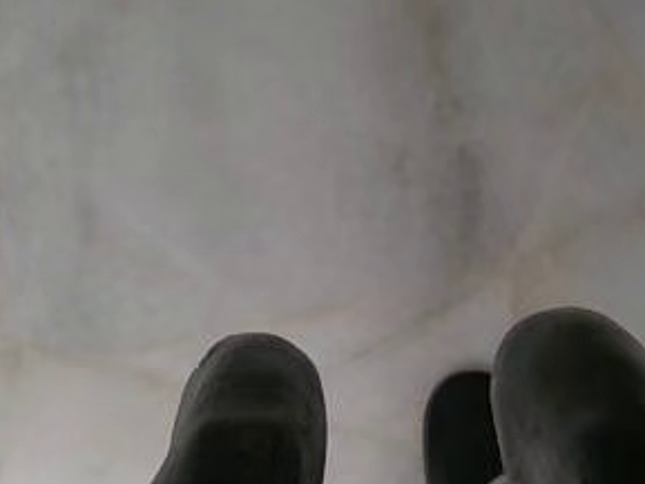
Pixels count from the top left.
- depth reading for the spot at (514, 239): 642mm
- the pale marble floor near (72, 132) camera depth: 684mm
- the spot at (150, 391) z distance from camera: 664mm
- camera range to the spot at (56, 27): 692mm
- the spot at (172, 30) camera distance: 681mm
